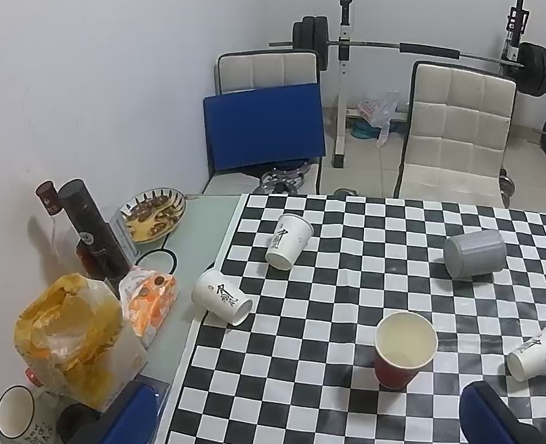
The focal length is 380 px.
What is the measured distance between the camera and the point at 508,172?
6.727ft

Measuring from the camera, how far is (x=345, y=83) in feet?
7.16

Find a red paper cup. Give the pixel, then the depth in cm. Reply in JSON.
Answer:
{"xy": [403, 350], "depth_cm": 46.6}

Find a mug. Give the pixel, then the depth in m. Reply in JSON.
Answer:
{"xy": [22, 416], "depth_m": 0.466}

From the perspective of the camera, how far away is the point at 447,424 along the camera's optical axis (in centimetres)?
46.2

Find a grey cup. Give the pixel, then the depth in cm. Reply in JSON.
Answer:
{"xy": [473, 254], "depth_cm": 60.7}

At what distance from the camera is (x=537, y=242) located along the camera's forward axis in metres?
0.70

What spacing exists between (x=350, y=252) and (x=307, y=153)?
0.81 metres

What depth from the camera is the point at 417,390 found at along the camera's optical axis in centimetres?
51.1

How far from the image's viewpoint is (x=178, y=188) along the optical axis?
48.26 inches

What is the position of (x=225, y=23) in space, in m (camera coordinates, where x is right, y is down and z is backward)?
(-0.220, -0.868, -1.474)

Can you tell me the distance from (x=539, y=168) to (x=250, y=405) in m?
2.49

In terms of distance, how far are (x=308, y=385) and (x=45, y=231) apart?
556 millimetres

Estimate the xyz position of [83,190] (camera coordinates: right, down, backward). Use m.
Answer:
(-0.313, -0.060, -0.566)

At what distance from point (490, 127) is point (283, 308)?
1.12m

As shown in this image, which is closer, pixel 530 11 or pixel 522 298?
pixel 522 298

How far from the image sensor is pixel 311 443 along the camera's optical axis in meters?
0.47

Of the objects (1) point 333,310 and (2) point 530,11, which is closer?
(1) point 333,310

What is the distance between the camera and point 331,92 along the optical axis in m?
2.42

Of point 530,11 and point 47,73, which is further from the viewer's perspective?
point 530,11
